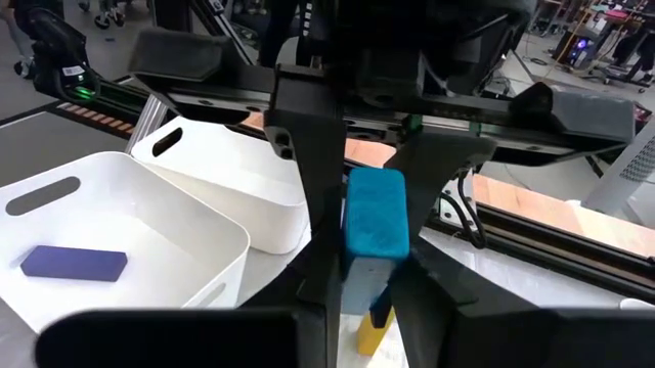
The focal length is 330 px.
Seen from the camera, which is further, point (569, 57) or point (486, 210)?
point (569, 57)

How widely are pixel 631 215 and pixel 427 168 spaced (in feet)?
9.300

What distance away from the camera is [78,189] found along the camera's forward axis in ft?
1.041

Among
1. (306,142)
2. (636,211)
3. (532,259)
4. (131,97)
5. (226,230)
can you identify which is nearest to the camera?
(306,142)

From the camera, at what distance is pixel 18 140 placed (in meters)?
1.599

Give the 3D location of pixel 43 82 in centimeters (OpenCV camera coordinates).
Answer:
(-44.8, -16.0, 52.1)

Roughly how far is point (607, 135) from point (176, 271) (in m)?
0.340

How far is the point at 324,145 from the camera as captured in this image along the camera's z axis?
4.75 inches

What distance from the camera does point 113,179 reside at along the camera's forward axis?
338mm

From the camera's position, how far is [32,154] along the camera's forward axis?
5.039ft

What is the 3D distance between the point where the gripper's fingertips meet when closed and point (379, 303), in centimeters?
2.5

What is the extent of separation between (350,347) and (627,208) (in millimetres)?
2783

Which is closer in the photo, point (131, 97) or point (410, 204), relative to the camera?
point (410, 204)

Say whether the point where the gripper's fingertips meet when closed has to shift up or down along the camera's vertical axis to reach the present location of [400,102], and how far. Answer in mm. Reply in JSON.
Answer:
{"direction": "up", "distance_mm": 50}

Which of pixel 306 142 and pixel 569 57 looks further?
pixel 569 57

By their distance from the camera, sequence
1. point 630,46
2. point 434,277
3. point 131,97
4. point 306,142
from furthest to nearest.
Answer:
point 630,46
point 131,97
point 306,142
point 434,277

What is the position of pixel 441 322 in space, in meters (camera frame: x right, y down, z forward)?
(0.022, 0.027, 0.064)

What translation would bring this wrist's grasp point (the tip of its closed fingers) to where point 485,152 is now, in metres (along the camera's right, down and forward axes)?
(0.048, -0.030, 0.012)

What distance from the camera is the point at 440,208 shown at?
447 millimetres

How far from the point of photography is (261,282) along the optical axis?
33.6 cm

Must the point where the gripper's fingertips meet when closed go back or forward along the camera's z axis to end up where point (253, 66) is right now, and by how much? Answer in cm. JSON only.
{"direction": "forward", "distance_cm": 2.5}

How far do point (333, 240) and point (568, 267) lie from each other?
45.9cm

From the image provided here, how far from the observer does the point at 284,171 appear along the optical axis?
1.493 ft

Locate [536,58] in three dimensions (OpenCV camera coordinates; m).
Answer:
(2.263, -1.341, 3.544)

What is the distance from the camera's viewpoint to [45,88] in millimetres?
526

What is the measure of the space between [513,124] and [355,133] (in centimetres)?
6.5

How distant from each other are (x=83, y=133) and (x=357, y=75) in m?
2.091
